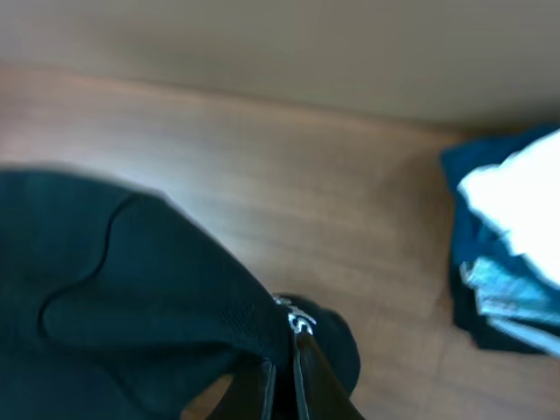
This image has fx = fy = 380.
(1) I'm checking: the spot at pixel (344, 222) further than 13 in from the camera?
Solution: Yes.
(2) What depth does the camera see the spot at pixel (438, 86) at? Tell me briefly.
Solution: Depth: 18.4 in.
(3) Tell me which of the spot at pixel (86, 74) and the spot at pixel (284, 84) is more distant from the lens. Answer in a sentence.
Solution: The spot at pixel (86, 74) is further.
(4) Estimate the distance between the camera and the spot at pixel (104, 51). Tell me briefly.
Solution: Close to 24.5 in.
(5) Tell which is farther away: the spot at pixel (319, 189) or the spot at pixel (13, 44). Answer in a sentence.
Solution: The spot at pixel (13, 44) is the more distant one.
(6) Measure the straight-line distance from the spot at pixel (13, 44) to the spot at pixel (438, 86). Answer in a sentence.
Solution: That's roughly 28.6 in.
(7) What is the distance between the spot at pixel (344, 222) and the spot at pixel (86, 74), measured point to point? Tell me briefly.
Solution: approx 22.0 in
